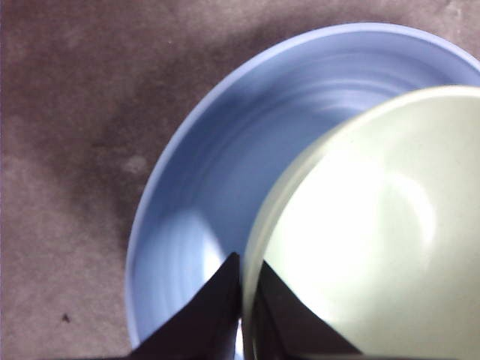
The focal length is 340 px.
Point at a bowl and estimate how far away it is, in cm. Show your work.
Location: (214, 175)
Edge pixels: (128, 252), (419, 30)
Size in the image = √((419 − 128)² + (252 − 30)²) = 366 px
Physical size ≈ 14.8 cm
Distance from the camera = focal length × physical size ÷ size in the image = 340 × 14.8 ÷ 366 = 13.7 cm
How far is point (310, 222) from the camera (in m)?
0.15
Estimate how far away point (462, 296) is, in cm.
15.6
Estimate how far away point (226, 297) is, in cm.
8.9
